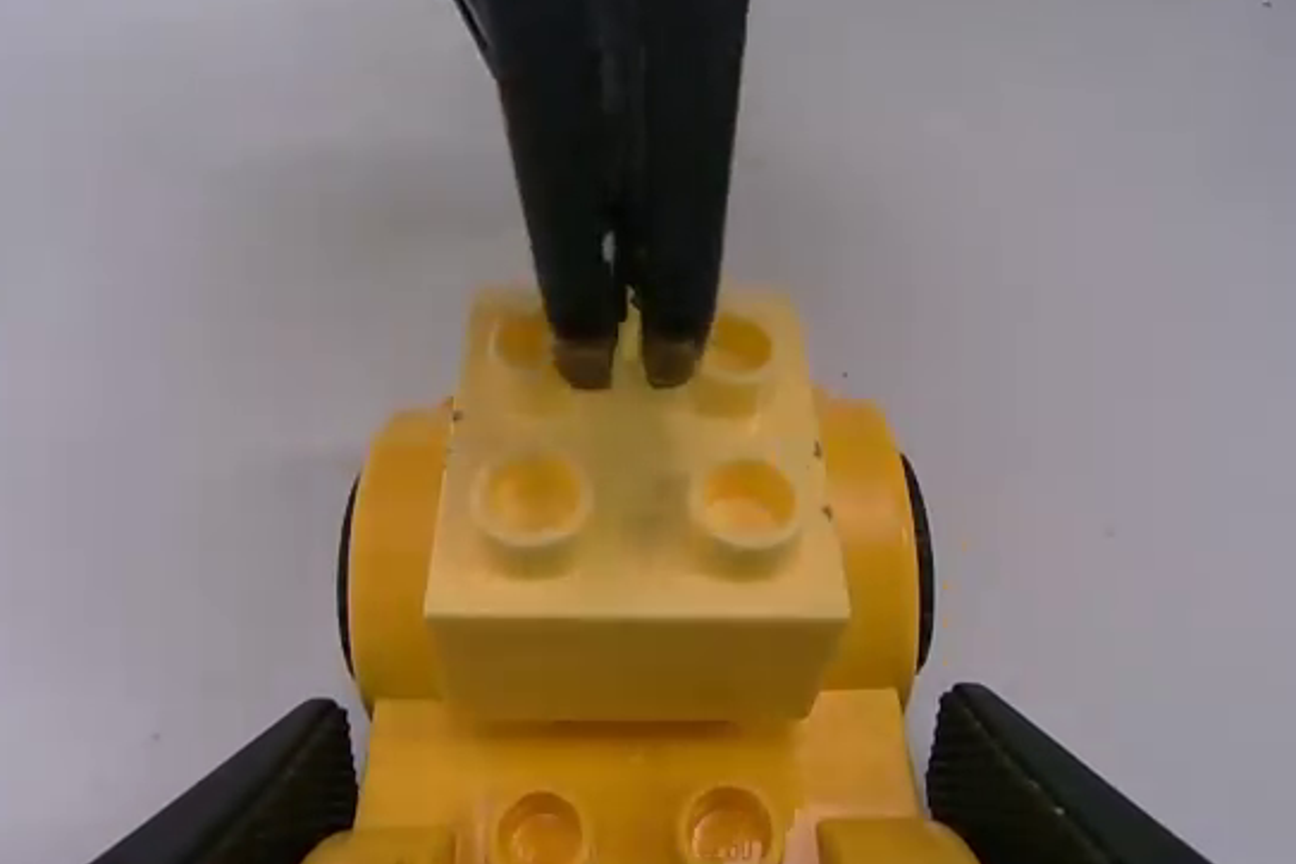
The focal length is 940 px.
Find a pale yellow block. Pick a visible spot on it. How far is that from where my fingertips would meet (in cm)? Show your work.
Where the fingertips would meet: pixel (643, 745), depth ≈ 9.5 cm
Pale yellow block: pixel (636, 566), depth ≈ 7.3 cm
Ahead = object depth − fingertip depth = 7.3 − 9.5 = -2.2 cm
Right of the fingertips ≈ -0.1 cm
Down from the fingertips ≈ -2.2 cm
Total distance = √(ahead² + right² + down²) = √((-2.2)² + (-0.1)² + (-2.2)²) = 3.1 cm
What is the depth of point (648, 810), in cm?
8.1
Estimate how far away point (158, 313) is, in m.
0.16
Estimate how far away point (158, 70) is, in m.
0.21
